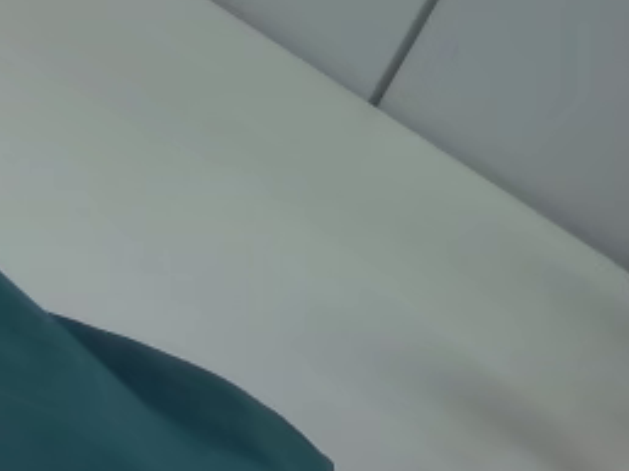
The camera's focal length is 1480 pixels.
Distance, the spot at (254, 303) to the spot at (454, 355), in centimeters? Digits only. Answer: 10.1
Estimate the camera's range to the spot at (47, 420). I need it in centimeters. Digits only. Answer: 43.7
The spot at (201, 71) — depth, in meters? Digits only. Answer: 0.799
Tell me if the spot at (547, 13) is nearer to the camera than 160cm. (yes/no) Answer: yes
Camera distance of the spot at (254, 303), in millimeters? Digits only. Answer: 580
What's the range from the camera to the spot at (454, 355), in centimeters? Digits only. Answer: 63.4
